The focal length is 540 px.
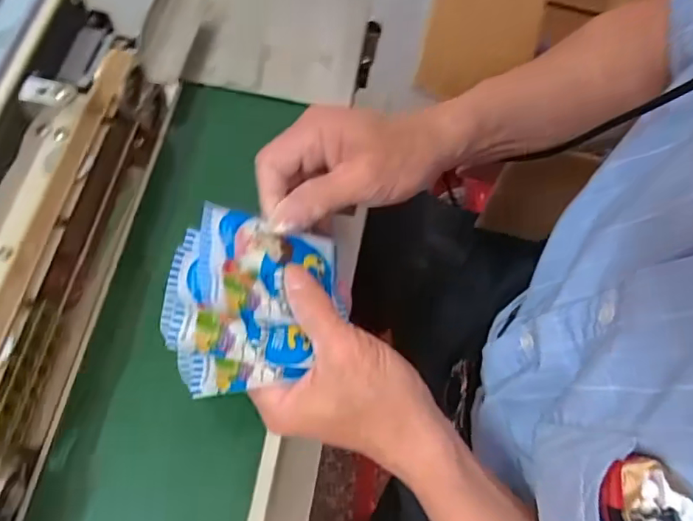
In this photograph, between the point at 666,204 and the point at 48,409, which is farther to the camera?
the point at 48,409

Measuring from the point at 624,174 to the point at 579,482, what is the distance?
0.192 m

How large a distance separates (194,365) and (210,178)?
0.278 m

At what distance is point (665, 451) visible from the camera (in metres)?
0.222

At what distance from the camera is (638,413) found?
24.3cm

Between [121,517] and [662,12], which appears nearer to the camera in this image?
[662,12]

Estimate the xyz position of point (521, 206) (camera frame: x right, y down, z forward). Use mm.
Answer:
(189, -58, 599)

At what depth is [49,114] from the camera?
0.368 m

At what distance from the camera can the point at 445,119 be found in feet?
1.195

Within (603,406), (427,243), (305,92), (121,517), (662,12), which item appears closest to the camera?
(603,406)

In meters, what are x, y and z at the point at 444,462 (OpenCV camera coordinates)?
(0.053, 0.110, 0.295)

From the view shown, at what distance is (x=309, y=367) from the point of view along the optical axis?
31.5 centimetres

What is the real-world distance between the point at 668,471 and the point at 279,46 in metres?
0.457

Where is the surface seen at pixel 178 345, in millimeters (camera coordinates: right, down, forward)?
(-86, 43, 272)

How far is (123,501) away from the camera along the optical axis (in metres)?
0.494

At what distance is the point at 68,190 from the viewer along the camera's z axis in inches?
13.48

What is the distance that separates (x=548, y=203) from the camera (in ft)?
1.944

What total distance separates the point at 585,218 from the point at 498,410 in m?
0.141

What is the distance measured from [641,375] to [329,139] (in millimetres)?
209

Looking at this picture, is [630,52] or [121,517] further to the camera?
[121,517]

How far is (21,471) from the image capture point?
0.338 metres

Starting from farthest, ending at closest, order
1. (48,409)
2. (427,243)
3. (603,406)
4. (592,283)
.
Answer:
(427,243) → (48,409) → (592,283) → (603,406)
